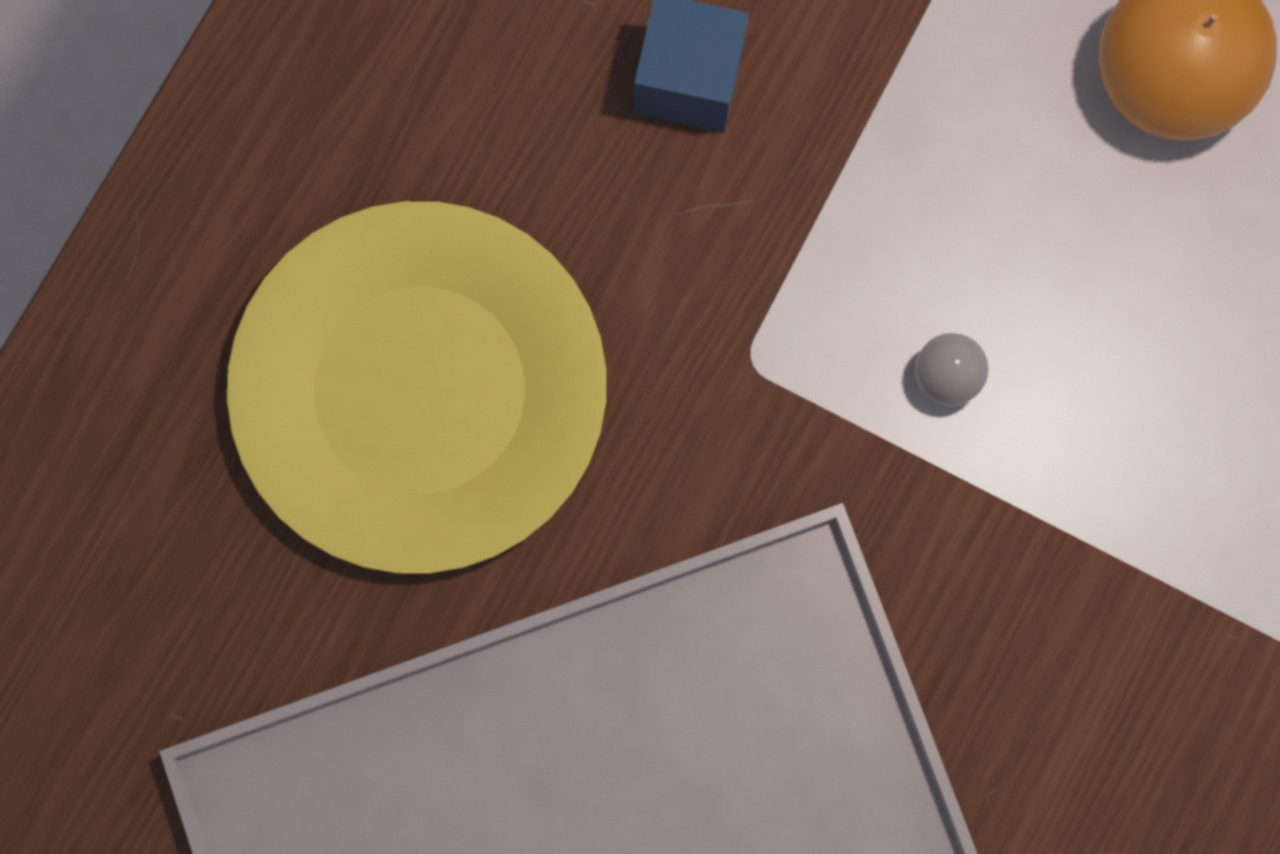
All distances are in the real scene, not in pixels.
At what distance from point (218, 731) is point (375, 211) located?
0.23 meters

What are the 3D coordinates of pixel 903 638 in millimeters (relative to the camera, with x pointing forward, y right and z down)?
(955, 112, 90)

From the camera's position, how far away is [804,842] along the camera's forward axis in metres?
0.94

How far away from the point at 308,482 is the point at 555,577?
112 millimetres

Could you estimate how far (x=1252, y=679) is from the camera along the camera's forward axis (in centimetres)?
95.3

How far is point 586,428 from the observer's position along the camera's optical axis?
95.5 centimetres

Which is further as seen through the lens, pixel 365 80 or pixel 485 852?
pixel 365 80

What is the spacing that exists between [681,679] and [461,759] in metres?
0.10

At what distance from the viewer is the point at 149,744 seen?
94.4 cm

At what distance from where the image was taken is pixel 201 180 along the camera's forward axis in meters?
0.99

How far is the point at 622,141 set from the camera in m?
0.99

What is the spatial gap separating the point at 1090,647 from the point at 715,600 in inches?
6.32

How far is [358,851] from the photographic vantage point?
934 mm

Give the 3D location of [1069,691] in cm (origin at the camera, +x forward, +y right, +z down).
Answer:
(95.2, 18.2, 11.2)

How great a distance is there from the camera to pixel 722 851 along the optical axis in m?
0.94
